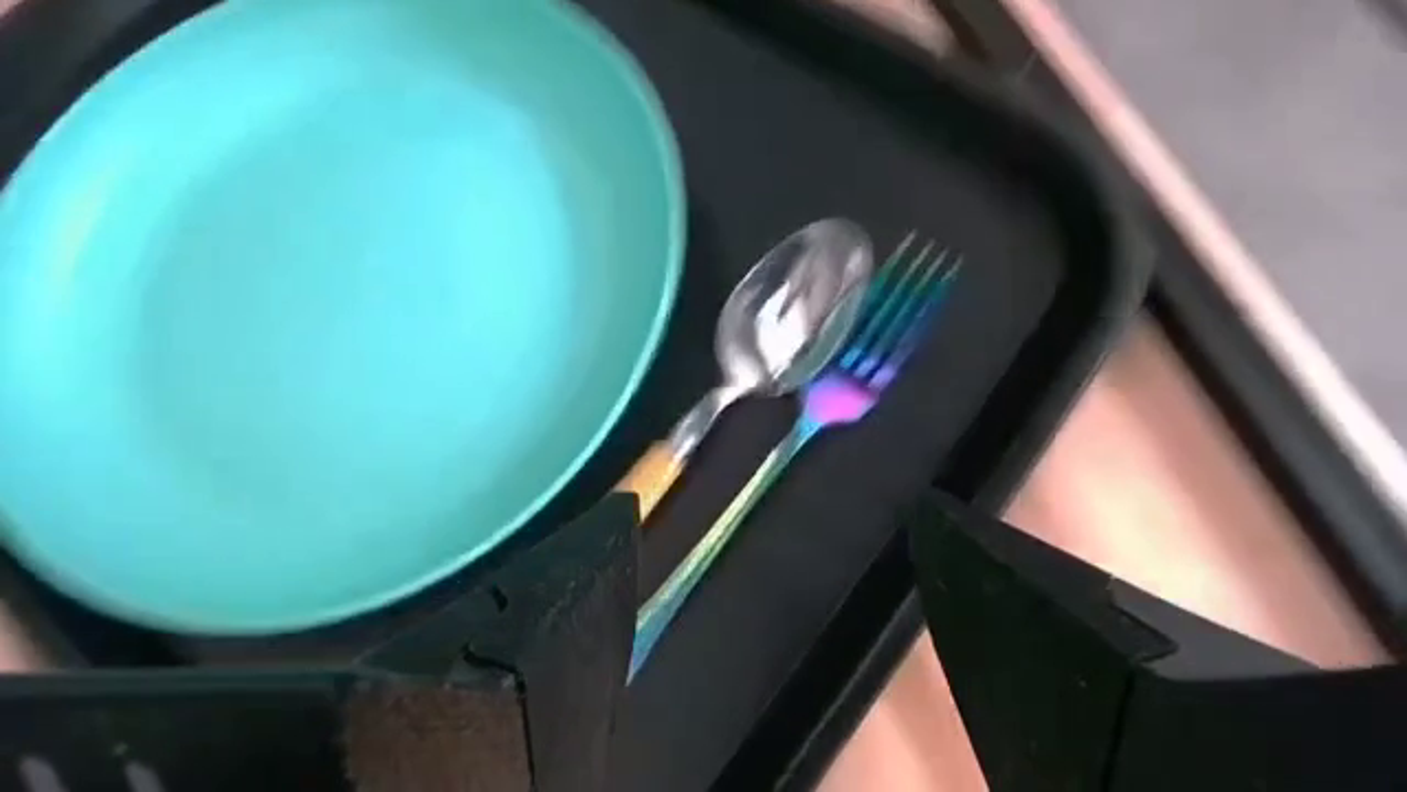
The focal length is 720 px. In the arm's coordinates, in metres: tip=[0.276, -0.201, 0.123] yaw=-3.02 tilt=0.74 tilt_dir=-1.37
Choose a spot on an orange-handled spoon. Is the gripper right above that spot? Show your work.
Orange-handled spoon: pixel (759, 353)
Spot straight below the gripper: (773, 605)
Error right in the image ≈ -0.004 m
Error up in the image ≈ 0.085 m
Image right, in the arm's axes = (cos(yaw), sin(yaw)) = (cos(-3.02), sin(-3.02)) = (-0.993, -0.121)
Image up, in the arm's axes = (-sin(yaw), cos(yaw)) = (0.121, -0.993)
Move = error right × image right + error up × image up = -0.004 × (-0.993, -0.121) + 0.085 × (0.121, -0.993) = (0.014, -0.084) m
Goal = tip + move = (0.276, -0.201) + (0.014, -0.084) = (0.290, -0.285) m
Distance to move = √(0.014² + (-0.084)²) = 0.085 m
Lined up (within 0.02 m)? 0.085 ≥ 0.02, so no
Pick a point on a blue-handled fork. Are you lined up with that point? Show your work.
Blue-handled fork: pixel (814, 423)
Spot straight below the gripper: (773, 605)
Error right in the image ≈ 0.014 m
Error up in the image ≈ 0.061 m
Image right, in the arm's axes = (cos(yaw), sin(yaw)) = (cos(-3.02), sin(-3.02)) = (-0.993, -0.121)
Image up, in the arm's axes = (-sin(yaw), cos(yaw)) = (0.121, -0.993)
Move = error right × image right + error up × image up = 0.014 × (-0.993, -0.121) + 0.061 × (0.121, -0.993) = (-0.007, -0.062) m
Goal = tip + move = (0.276, -0.201) + (-0.007, -0.062) = (0.269, -0.263) m
Distance to move = √((-0.007)² + (-0.062)²) = 0.062 m
Lined up (within 0.02 m)? 0.062 ≥ 0.02, so no
